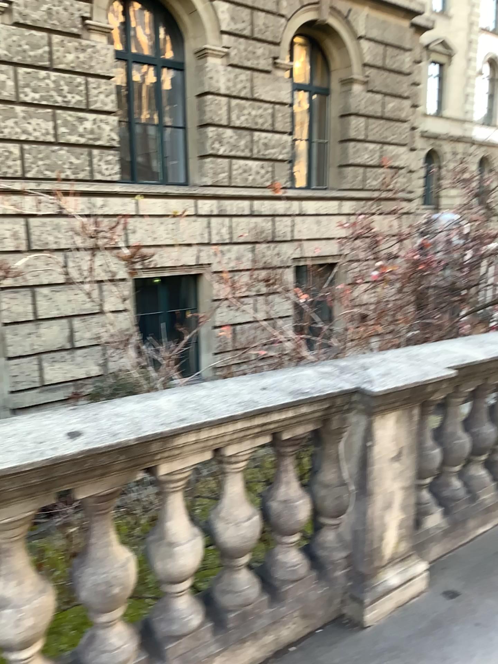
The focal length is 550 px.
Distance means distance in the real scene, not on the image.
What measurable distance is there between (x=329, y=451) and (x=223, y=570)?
24.9 inches

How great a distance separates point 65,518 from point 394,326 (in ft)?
5.92

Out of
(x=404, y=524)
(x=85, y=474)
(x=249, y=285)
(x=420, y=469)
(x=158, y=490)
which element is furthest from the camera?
(x=249, y=285)

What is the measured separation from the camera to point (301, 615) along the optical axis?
2172 millimetres

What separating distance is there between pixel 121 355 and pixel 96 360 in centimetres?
26

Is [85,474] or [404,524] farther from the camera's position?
[404,524]

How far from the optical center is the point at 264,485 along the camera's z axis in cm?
218

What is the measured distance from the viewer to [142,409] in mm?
1651

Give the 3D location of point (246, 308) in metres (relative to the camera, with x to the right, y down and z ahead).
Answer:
(-0.01, -0.10, 3.28)

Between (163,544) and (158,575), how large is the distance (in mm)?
110

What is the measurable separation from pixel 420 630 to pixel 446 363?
111 centimetres

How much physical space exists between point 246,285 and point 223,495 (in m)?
1.55

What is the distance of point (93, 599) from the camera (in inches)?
65.8

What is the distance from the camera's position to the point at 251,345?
290 centimetres

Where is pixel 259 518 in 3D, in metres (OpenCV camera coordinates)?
(0.04, 0.75, 2.12)

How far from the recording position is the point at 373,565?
2307 millimetres

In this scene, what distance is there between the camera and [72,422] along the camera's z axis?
1522mm

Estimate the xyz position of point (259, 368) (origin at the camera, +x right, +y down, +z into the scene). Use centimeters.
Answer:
(5, 20, 250)

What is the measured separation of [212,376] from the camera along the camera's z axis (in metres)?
2.40

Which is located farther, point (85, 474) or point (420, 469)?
point (420, 469)

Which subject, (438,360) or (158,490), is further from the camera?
(438,360)

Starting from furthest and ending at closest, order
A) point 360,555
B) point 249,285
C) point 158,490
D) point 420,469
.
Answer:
1. point 249,285
2. point 420,469
3. point 360,555
4. point 158,490

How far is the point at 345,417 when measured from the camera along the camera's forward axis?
219 cm
